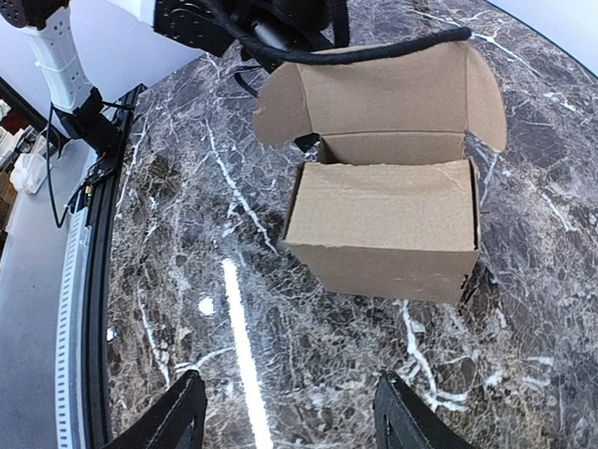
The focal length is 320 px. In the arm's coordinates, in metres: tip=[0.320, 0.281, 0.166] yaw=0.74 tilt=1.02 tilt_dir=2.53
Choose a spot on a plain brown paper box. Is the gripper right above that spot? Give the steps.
Plain brown paper box: at (383, 224)
Going straight down, the gripper lands at: (361, 391)
Error right in the image ≈ 0.035 m
Error up in the image ≈ 0.081 m
Image right, in the arm's axes = (cos(yaw), sin(yaw)) = (cos(0.74), sin(0.74)) = (0.738, 0.674)
Image up, in the arm's axes = (-sin(yaw), cos(yaw)) = (-0.674, 0.738)
Move = error right × image right + error up × image up = 0.035 × (0.738, 0.674) + 0.081 × (-0.674, 0.738) = (-0.029, 0.083) m
Goal = tip + move = (0.320, 0.281) + (-0.029, 0.083) = (0.291, 0.364) m
Length of the move = √((-0.029)² + 0.083²) = 0.088 m
Lined up (within 0.02 m)? 0.088 ≥ 0.02, so no
